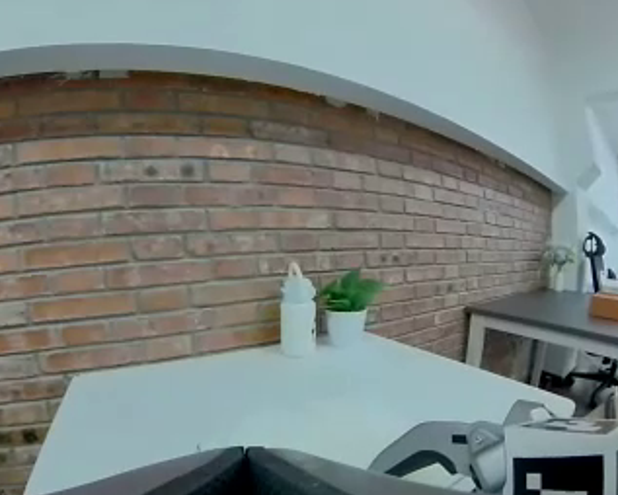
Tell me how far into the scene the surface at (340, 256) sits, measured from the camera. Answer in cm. 91.5
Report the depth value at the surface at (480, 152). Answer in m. 1.430
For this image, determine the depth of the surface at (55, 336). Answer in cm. 48.0
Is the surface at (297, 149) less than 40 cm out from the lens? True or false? false
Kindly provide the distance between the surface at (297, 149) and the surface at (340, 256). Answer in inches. 13.3
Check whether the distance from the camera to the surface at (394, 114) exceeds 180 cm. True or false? false
